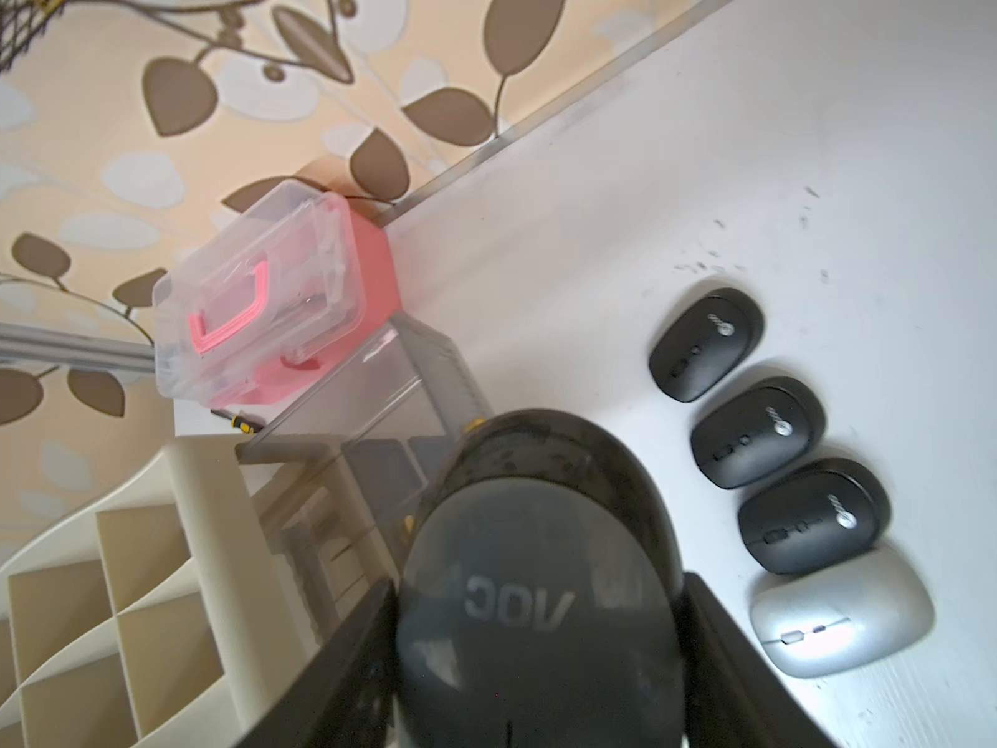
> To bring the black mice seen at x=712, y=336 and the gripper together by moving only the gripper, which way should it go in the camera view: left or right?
right
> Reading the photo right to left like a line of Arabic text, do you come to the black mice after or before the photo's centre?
before
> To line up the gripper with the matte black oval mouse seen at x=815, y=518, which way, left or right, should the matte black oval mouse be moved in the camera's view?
left
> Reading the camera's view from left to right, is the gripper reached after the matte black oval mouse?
no
